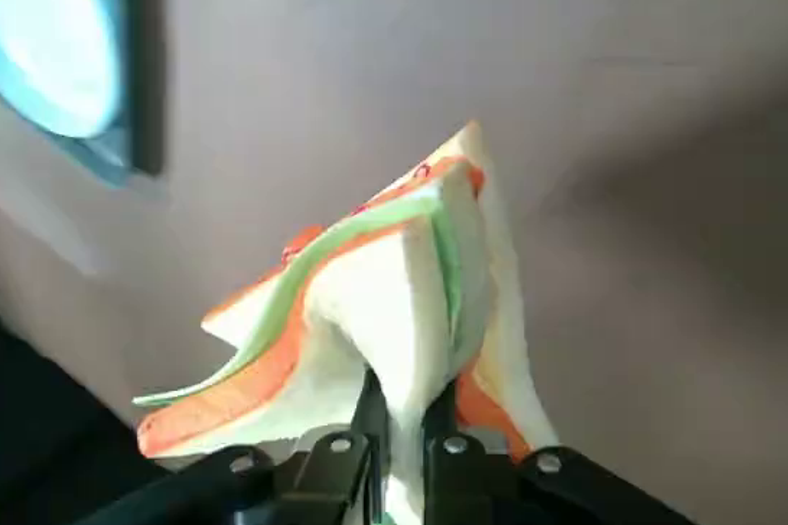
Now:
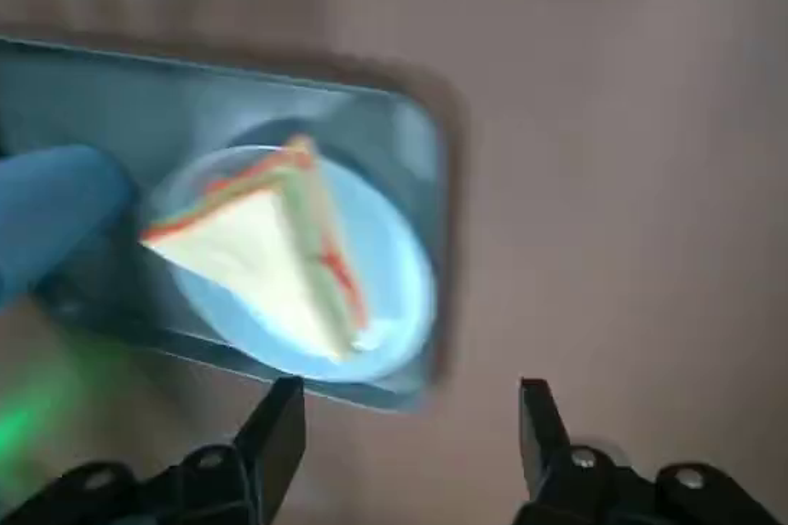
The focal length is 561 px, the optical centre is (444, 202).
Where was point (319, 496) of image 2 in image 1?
[80, 258]
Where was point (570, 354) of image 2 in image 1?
[250, 190]
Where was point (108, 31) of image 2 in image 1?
out of view
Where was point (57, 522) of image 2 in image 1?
on the gripper
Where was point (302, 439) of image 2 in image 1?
on the gripper
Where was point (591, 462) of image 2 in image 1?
on the gripper
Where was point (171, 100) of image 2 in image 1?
out of view
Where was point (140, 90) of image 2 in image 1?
out of view
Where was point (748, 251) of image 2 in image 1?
[392, 134]
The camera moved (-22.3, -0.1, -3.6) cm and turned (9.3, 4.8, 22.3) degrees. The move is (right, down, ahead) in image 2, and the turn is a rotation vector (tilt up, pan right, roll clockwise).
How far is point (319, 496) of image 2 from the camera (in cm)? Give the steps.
In image 1: (80, 258)
Lens distortion: small
Corrected for the turn = (80, 258) rotated by (-9.3, -4.8, -22.3) degrees = (62, 518)
Shift in x = 62 - 319 = -257 px
Pixels from centre = 62 - 444 = -382 px
Depth = (focal length * move right - pixels from centre * move ahead) / shift = (561 * (-22.3) - (-382) * (-3.6)) / (-257) = (-12510.3 - 1375.2) / (-257) = -13885.5 / (-257) = 54.0 cm
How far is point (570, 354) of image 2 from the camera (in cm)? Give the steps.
In image 1: (250, 190)
Lens distortion: small
Corrected for the turn = (250, 190) rotated by (-9.3, -4.8, -22.3) degrees = (221, 369)
Shift in x = 221 - 570 = -349 px
Pixels from centre = 221 - 444 = -223 px
Depth = (focal length * move right - pixels from centre * move ahead) / shift = (561 * (-22.3) - (-223) * (-3.6)) / (-349) = (-12510.3 - 802.8) / (-349) = -13313.1 / (-349) = 38.1 cm
